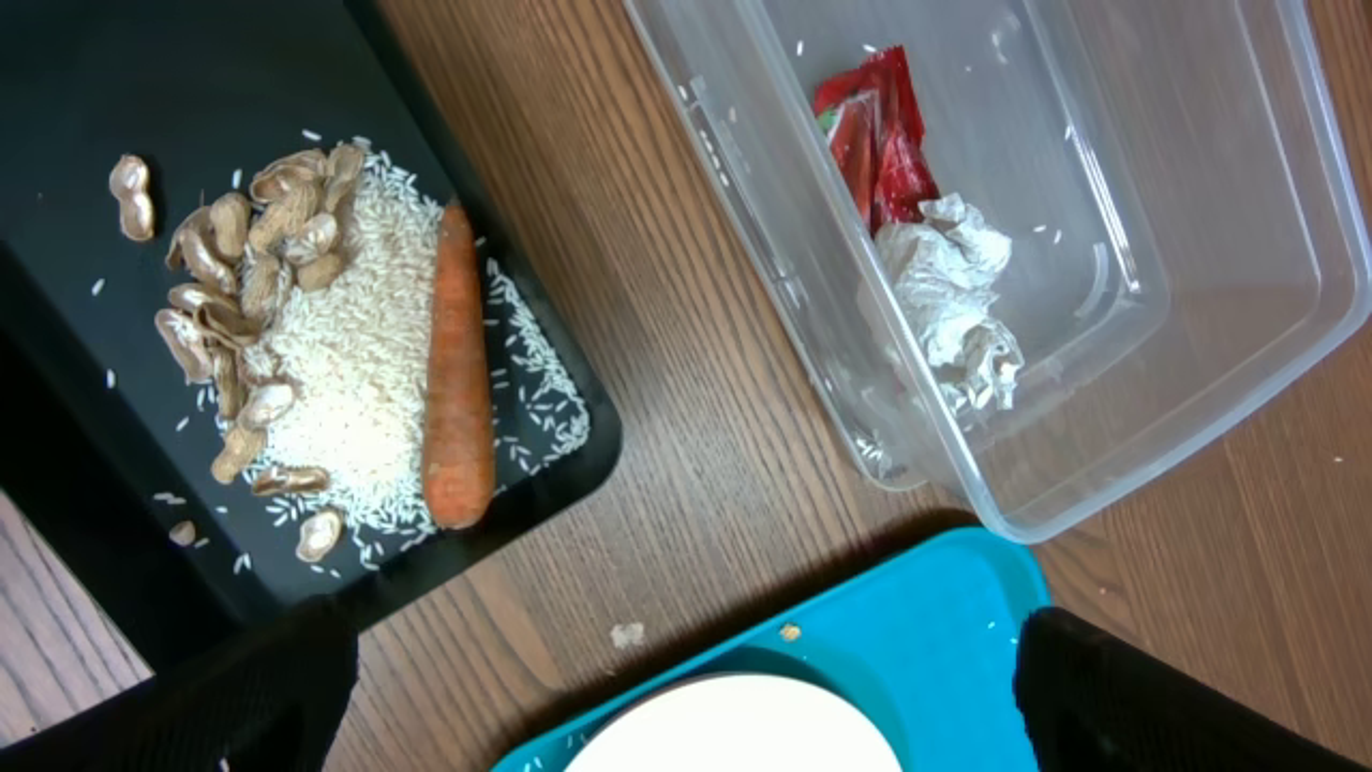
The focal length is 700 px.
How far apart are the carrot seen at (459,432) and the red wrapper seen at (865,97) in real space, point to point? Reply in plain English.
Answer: That's roughly 212 millimeters.
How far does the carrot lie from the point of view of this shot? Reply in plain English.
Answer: The depth is 268 millimeters.
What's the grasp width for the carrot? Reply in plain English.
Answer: Something like 21 millimeters.
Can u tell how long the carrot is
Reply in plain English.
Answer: About 126 millimeters.
